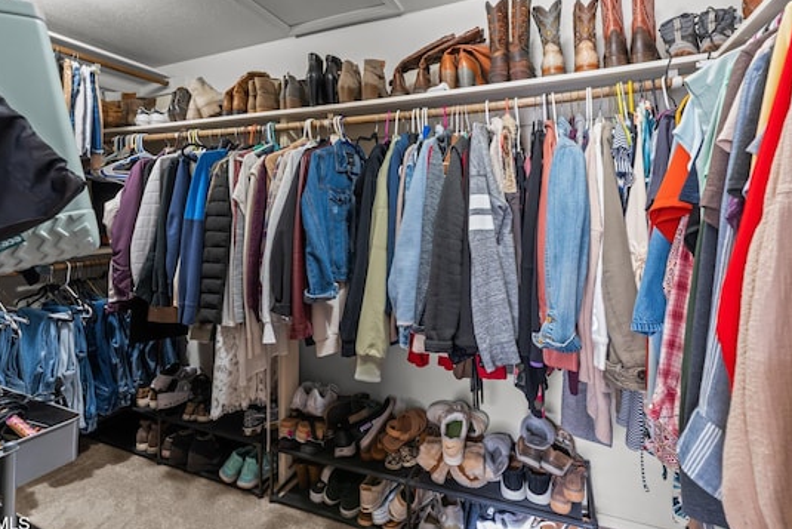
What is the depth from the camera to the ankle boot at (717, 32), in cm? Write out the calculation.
Edge pixels: (712, 7), (712, 51)
Actual size across the view: about 14.1 cm
Size in pixels = 51 - 7 = 44 px
Focal length: about 370 px
Distance = focal length * actual size / size in pixels = 370 * 14.1 / 44 = 118.6 cm
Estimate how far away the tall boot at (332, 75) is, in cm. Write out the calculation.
Edge pixels: (333, 55), (331, 103)
Actual size across the view: about 22.5 cm
Size in pixels = sqrt((333 - 331)^2 + (103 - 55)^2) = 48 px
Distance = focal length * actual size / size in pixels = 370 * 22.5 / 48 = 173.4 cm
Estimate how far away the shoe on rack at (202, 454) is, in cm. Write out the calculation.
Edge pixels: (203, 434), (203, 473)
Actual size across the view: about 20.3 cm
Size in pixels = 473 - 434 = 39 px
Distance = focal length * actual size / size in pixels = 370 * 20.3 / 39 = 192.6 cm
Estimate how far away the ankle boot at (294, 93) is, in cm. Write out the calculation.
Edge pixels: (291, 74), (291, 108)
Actual size across the view: about 16.6 cm
Size in pixels = 108 - 74 = 34 px
Distance = focal length * actual size / size in pixels = 370 * 16.6 / 34 = 180.6 cm
